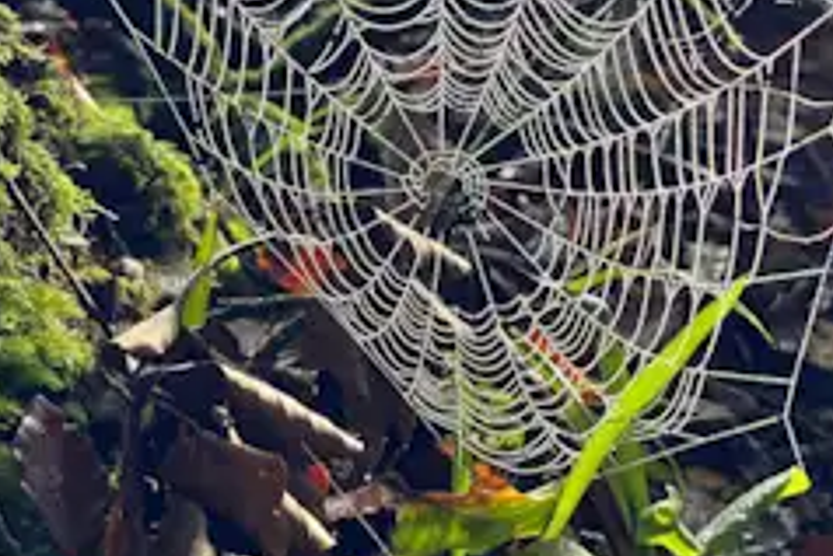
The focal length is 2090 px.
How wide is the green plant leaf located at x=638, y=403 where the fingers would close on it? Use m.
Around 0.012 m across.
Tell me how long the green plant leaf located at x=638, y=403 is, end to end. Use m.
I'd guess 0.110 m.
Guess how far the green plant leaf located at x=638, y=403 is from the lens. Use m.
The camera is 0.730 m from the green plant leaf located at x=638, y=403.
